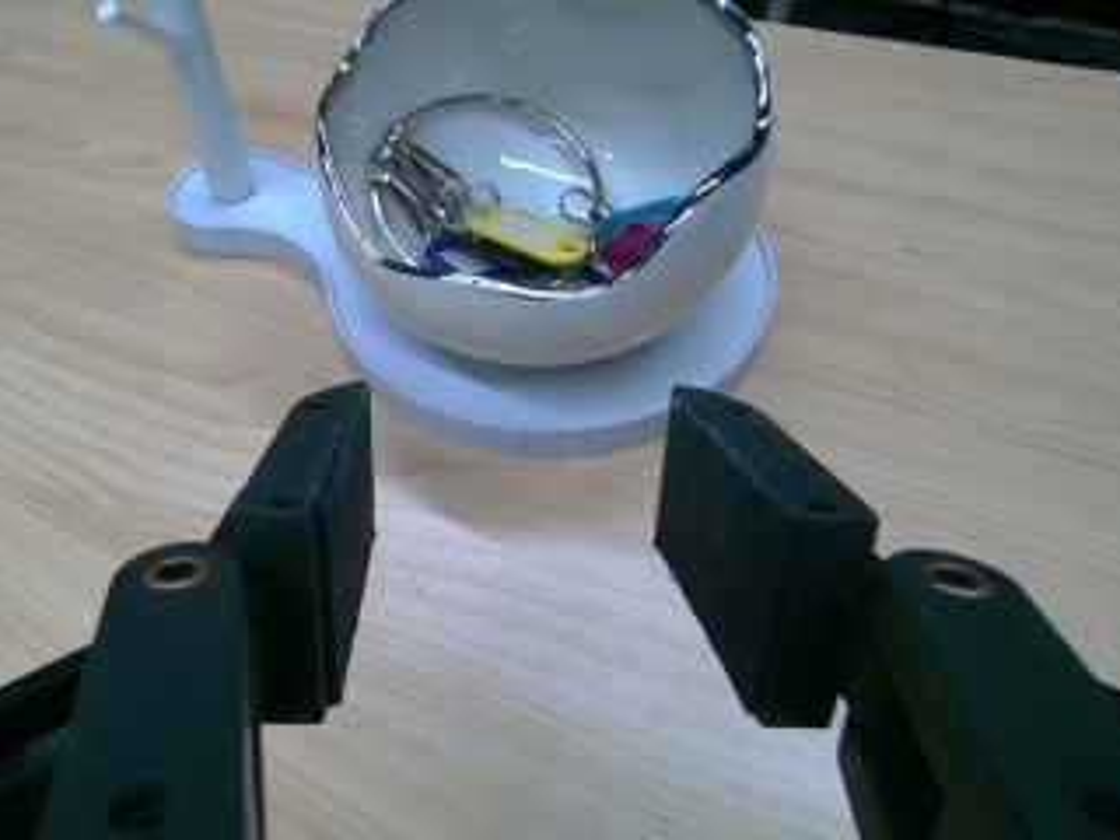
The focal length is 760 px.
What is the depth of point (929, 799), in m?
0.064
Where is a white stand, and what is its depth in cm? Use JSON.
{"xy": [533, 411], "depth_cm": 24.7}
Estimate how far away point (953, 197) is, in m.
0.320
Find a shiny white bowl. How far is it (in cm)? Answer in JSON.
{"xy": [645, 71], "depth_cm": 25.3}
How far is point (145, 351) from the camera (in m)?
0.296
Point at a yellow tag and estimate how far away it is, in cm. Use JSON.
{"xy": [502, 225], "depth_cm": 26.6}
